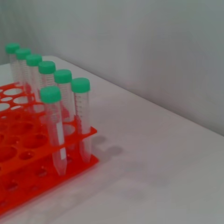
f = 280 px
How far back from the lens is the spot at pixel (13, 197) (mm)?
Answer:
334 mm.
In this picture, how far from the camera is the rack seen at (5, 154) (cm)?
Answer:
33.8 cm.
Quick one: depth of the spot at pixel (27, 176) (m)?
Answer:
0.359 m.
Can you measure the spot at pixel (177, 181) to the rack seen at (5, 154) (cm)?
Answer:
21.3 cm.
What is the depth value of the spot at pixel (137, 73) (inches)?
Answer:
22.6 in.
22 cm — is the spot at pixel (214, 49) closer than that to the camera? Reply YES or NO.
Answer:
NO.
